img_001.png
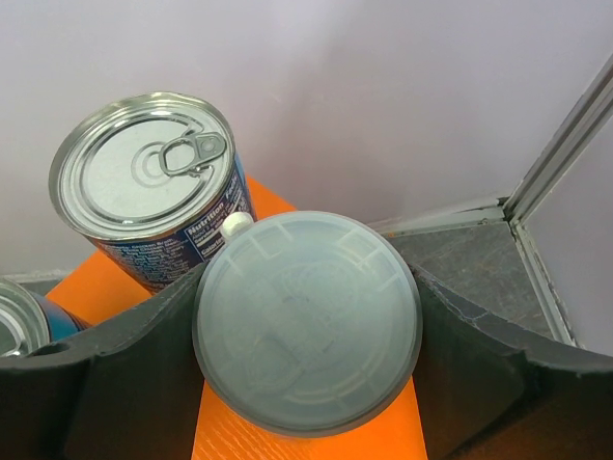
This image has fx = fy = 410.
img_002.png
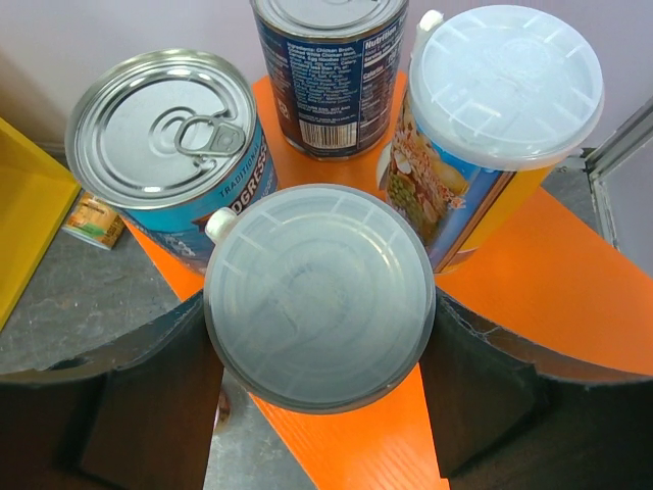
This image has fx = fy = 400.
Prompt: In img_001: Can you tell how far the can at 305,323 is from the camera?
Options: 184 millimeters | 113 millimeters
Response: 113 millimeters

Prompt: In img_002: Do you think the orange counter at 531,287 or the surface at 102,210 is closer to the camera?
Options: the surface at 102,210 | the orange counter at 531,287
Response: the orange counter at 531,287

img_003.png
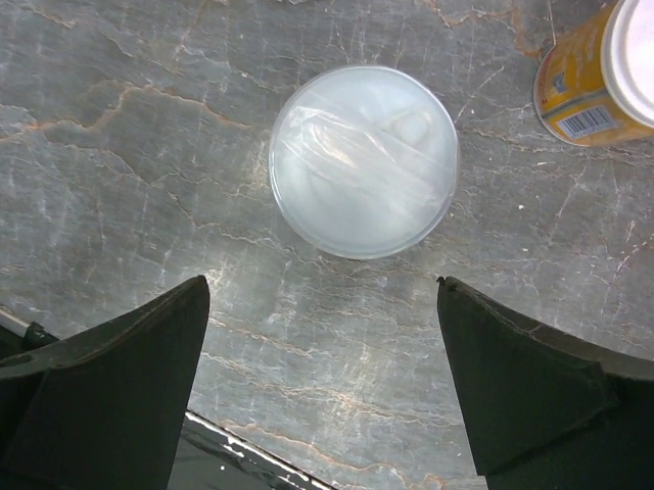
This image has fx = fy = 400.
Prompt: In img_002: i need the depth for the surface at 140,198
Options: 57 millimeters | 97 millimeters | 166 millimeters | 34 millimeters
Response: 166 millimeters

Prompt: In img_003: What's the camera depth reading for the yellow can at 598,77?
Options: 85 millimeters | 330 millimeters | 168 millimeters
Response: 168 millimeters

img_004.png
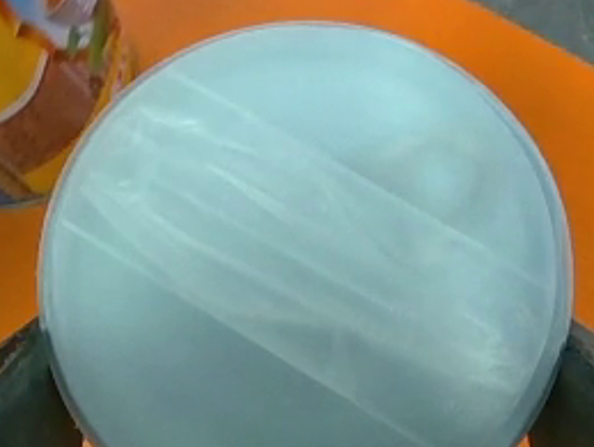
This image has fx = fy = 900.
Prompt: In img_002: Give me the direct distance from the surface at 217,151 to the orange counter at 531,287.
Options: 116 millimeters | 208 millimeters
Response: 208 millimeters

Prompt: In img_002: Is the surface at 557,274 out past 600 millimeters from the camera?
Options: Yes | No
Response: No

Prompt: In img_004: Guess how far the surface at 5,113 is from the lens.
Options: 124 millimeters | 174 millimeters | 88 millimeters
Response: 174 millimeters

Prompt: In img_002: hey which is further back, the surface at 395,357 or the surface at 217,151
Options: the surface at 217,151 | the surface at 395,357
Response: the surface at 217,151

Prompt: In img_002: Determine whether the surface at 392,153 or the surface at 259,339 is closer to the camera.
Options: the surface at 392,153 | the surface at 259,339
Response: the surface at 259,339

